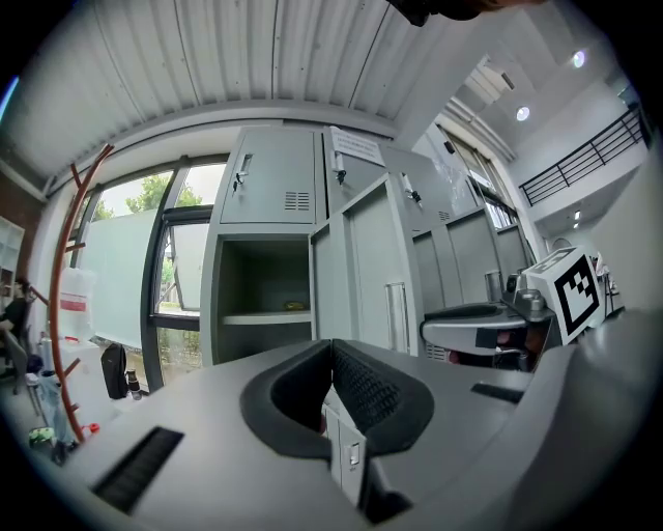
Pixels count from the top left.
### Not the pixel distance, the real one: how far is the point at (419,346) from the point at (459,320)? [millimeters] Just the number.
55

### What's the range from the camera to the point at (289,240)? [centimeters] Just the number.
43.0

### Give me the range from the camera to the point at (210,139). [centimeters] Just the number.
101.9

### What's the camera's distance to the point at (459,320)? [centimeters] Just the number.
12.1

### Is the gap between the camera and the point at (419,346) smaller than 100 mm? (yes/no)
no

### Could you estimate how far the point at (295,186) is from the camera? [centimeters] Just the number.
43.9

